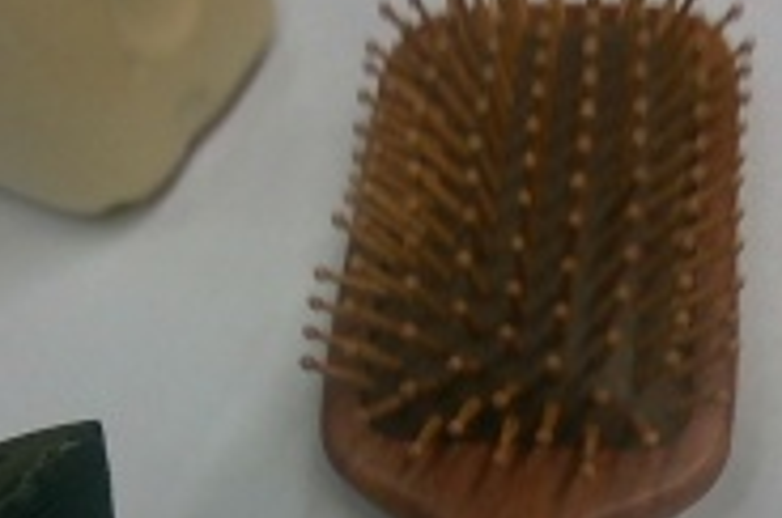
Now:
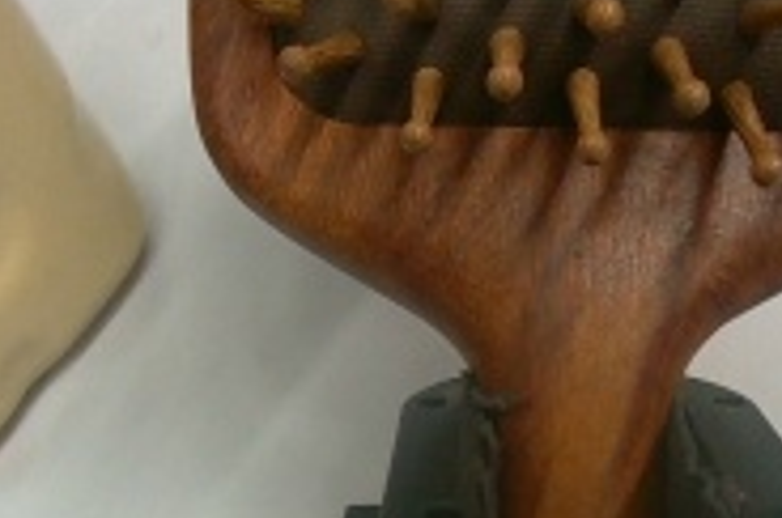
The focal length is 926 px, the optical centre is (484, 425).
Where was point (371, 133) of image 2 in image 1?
moved
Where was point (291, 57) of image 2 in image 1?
moved
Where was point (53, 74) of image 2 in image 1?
out of view
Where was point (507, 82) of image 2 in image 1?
moved
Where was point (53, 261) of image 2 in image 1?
[217, 16]
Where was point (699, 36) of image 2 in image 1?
moved
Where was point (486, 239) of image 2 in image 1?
moved
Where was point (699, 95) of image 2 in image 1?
moved
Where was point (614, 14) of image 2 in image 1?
moved
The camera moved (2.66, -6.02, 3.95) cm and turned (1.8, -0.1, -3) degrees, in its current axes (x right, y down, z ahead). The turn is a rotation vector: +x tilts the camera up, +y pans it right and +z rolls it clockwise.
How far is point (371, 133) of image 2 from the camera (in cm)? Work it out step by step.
Same point in image 1: it moved, so can't triangulate
Depth by eye ≈ 8.3 cm
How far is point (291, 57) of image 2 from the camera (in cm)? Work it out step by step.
Same point in image 1: it moved, so can't triangulate
Depth by eye ≈ 7.8 cm
